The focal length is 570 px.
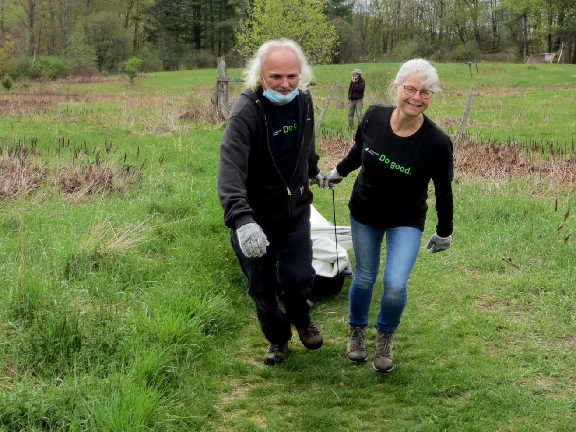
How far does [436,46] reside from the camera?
61687mm

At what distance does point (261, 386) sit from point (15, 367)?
1429mm

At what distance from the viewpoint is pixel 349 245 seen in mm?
5757

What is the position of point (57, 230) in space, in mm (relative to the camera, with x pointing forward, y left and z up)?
(5621, 2192, -142)

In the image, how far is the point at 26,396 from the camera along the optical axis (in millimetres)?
3015

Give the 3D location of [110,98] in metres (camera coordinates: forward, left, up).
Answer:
(28.29, 8.53, 5.69)

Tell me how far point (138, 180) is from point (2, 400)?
217 inches

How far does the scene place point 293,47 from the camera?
3.49m

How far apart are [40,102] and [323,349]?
24405mm

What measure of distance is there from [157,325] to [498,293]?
9.63 feet

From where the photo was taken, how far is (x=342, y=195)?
29.8 feet

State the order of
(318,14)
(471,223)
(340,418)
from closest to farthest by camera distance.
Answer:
(340,418), (471,223), (318,14)

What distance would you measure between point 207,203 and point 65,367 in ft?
12.4

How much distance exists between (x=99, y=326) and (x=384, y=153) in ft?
6.98

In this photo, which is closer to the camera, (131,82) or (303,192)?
(303,192)

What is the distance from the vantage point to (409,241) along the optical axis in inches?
138

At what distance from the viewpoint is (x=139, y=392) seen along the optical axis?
309 centimetres

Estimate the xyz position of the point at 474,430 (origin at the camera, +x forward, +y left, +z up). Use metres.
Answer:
(3.10, -1.04, -1.20)

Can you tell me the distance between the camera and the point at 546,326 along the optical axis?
4224 millimetres

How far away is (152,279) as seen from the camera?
4.94m

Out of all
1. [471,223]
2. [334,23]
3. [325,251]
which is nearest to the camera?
[325,251]

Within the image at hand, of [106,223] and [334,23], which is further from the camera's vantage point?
[334,23]
